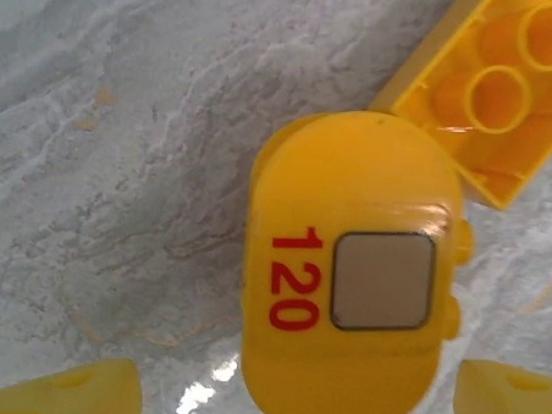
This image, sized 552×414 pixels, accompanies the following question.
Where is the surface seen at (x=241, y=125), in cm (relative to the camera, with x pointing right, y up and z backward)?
(-0.8, 1.9, -11.1)

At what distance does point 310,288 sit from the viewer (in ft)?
0.279

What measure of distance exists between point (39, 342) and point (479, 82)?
11.7 centimetres

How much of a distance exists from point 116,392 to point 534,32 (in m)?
0.104

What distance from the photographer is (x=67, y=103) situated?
107 millimetres

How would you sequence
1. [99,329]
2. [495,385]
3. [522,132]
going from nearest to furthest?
[495,385] < [522,132] < [99,329]

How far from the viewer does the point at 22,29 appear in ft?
0.341

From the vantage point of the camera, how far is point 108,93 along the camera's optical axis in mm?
107

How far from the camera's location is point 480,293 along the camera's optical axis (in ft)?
0.402

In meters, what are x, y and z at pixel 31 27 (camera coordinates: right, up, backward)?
(-0.053, 0.039, -0.104)

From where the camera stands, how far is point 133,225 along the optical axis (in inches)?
4.46

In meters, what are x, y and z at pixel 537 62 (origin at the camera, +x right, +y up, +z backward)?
(0.051, 0.028, -0.091)

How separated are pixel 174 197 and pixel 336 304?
0.157 ft

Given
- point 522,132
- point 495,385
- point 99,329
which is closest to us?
point 495,385

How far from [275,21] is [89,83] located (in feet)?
0.143

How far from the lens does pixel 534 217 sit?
120mm

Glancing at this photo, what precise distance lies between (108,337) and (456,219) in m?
0.086

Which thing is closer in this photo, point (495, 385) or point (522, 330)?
point (495, 385)

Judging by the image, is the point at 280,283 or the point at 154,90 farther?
the point at 154,90

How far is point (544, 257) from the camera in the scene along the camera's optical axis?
12.2cm

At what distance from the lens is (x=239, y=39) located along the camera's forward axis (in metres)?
0.107

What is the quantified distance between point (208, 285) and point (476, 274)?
2.69 inches
